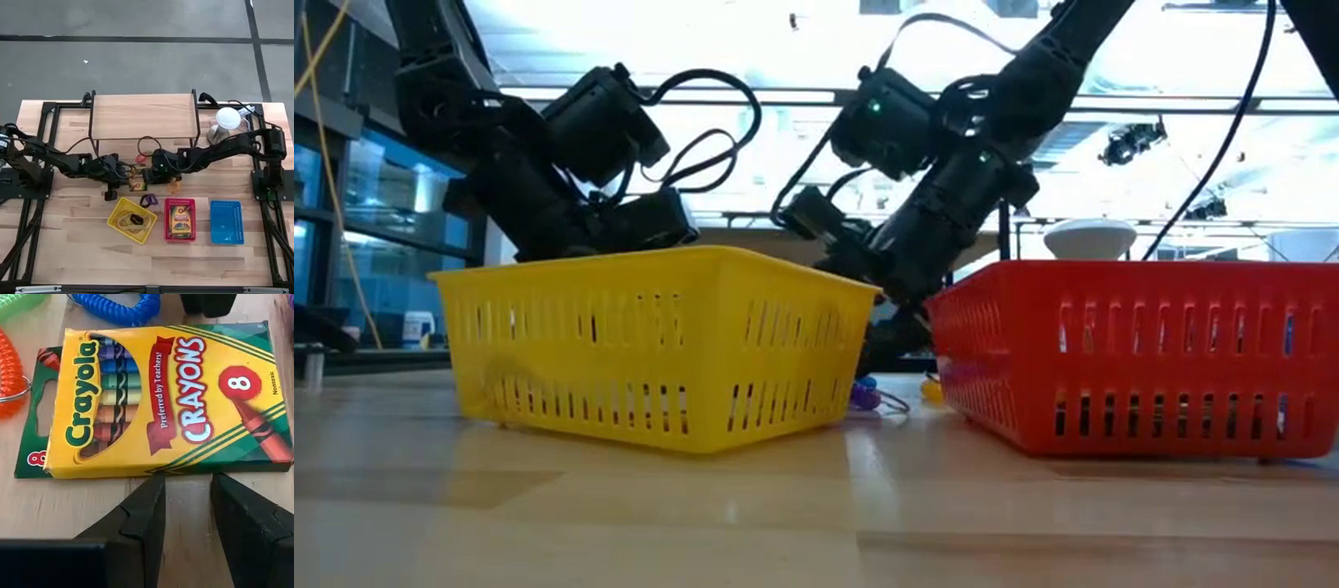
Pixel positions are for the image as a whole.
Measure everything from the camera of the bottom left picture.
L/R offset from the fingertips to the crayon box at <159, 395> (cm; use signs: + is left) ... 1.2
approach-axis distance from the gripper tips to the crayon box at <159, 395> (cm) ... 1.0
